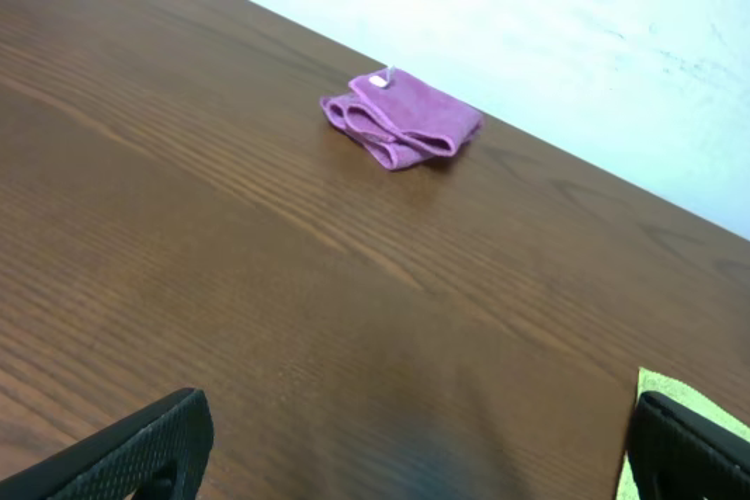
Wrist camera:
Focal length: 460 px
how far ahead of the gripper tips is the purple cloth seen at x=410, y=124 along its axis 36.7 cm
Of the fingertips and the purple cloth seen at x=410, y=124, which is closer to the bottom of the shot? the fingertips
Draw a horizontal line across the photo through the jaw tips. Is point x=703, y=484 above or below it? below
